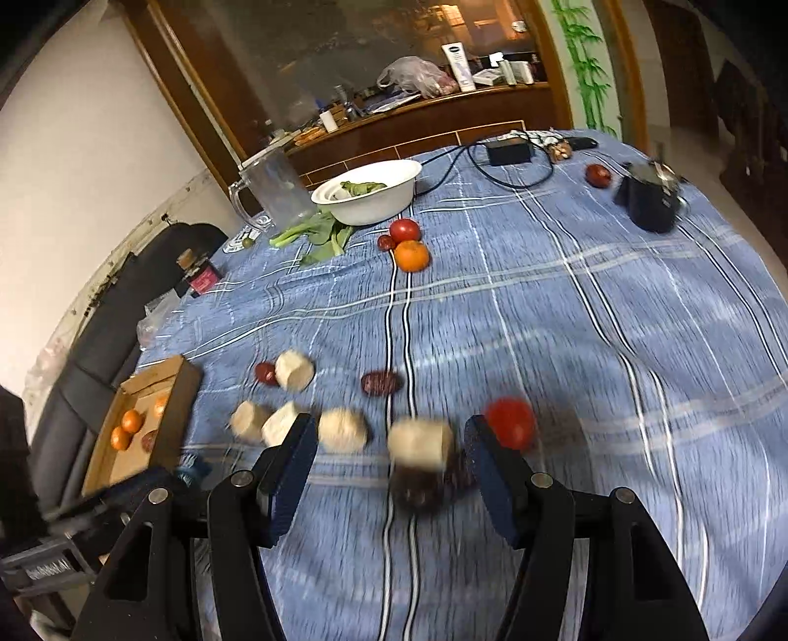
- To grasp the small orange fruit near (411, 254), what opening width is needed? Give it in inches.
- Probably around 1.3 in.
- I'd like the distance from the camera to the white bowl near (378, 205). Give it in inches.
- I'd say 13.5 in.
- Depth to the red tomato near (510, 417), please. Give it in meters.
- 0.138 m.
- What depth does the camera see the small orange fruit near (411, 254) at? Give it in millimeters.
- The depth is 269 mm.
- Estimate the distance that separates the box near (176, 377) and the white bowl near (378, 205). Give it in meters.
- It comes to 0.308 m.
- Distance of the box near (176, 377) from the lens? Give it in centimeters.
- Estimated at 27.0 cm.
